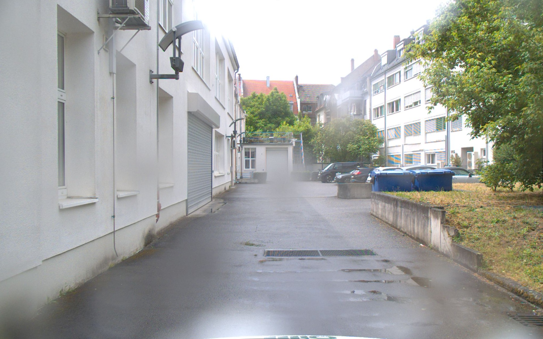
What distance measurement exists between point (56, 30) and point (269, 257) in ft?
16.6

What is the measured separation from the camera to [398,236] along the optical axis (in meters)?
10.5

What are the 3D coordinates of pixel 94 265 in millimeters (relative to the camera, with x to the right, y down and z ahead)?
(-2510, 1300, 6318)

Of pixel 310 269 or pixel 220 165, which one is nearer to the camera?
pixel 310 269

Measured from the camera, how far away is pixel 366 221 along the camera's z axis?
13068 millimetres

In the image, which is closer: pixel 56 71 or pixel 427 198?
pixel 56 71

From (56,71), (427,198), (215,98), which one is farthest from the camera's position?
(215,98)

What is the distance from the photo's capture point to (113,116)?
7.18 meters

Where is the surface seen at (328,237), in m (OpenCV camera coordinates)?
(1.21, 1.55, 10.49)

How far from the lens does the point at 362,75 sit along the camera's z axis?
2993 inches

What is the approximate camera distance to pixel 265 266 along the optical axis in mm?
7753

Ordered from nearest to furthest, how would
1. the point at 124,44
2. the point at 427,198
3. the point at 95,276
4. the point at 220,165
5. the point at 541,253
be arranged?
the point at 95,276, the point at 541,253, the point at 124,44, the point at 427,198, the point at 220,165

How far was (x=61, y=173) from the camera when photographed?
6354 mm

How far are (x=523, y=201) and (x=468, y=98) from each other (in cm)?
255

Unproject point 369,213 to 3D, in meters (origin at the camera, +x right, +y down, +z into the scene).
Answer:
(3.08, 1.46, 15.01)

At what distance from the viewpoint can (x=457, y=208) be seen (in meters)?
9.24

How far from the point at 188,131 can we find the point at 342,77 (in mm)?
64201

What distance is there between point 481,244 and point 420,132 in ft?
136

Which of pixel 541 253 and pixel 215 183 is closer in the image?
pixel 541 253

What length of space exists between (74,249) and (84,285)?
0.58 metres

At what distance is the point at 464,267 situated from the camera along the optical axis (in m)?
7.49

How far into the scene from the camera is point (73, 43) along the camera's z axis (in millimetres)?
6465

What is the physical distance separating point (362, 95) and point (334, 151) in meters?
12.5
